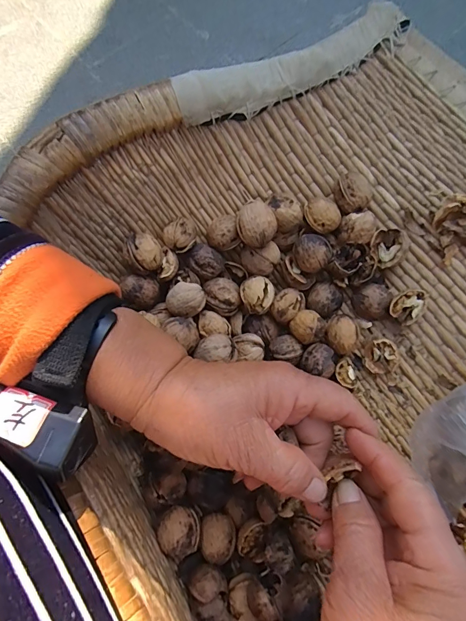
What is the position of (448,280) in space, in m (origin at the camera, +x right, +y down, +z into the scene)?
(0.187, -0.026, 0.325)

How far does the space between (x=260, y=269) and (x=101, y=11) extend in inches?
49.31

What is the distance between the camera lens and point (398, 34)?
0.367m

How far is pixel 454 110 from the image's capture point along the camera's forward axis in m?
0.349

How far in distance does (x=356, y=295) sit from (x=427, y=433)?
0.420 feet

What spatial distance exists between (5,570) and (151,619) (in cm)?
10.4

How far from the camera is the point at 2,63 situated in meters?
1.081

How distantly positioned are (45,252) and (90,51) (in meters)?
1.183

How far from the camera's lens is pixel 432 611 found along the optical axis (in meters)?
0.153

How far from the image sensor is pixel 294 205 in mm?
324

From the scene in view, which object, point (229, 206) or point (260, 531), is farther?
point (229, 206)

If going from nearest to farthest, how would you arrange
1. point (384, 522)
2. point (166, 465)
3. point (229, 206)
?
point (384, 522) < point (166, 465) < point (229, 206)

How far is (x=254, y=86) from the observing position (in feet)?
1.056

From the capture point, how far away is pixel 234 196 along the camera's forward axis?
348 millimetres

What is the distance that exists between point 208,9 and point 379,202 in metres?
1.116

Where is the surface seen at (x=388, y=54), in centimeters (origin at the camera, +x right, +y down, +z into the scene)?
(15.0, -24.7, 36.2)

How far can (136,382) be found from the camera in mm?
192

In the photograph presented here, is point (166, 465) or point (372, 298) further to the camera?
point (372, 298)

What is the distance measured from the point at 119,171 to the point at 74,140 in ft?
0.131

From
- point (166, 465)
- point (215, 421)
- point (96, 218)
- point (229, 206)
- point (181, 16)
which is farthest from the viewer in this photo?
point (181, 16)

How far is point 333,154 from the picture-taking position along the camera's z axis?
35.4cm

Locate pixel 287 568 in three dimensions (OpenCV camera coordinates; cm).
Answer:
(4.0, 19.0, 27.6)

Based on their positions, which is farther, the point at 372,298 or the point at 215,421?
the point at 372,298
